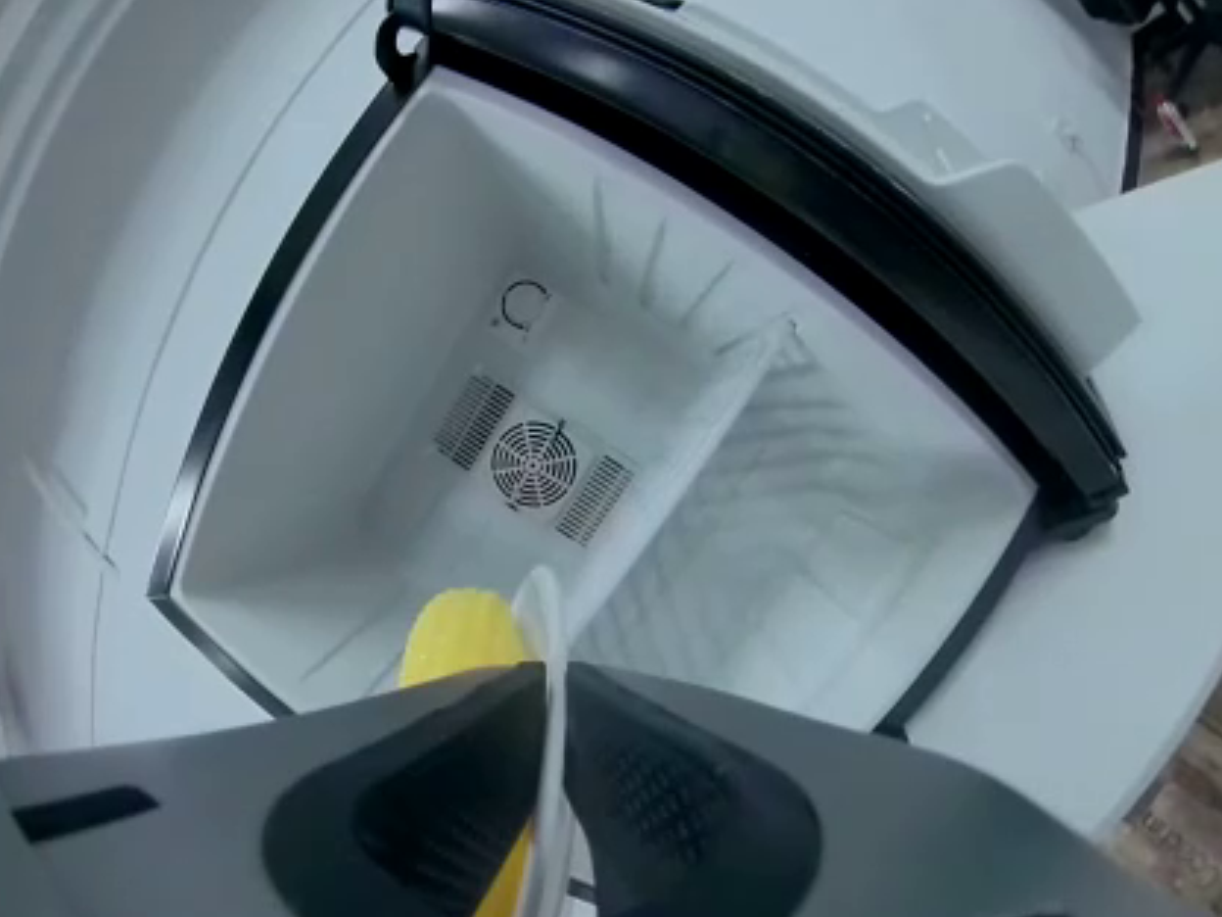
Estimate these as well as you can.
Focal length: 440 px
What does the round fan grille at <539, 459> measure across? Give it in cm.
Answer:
~8.0 cm
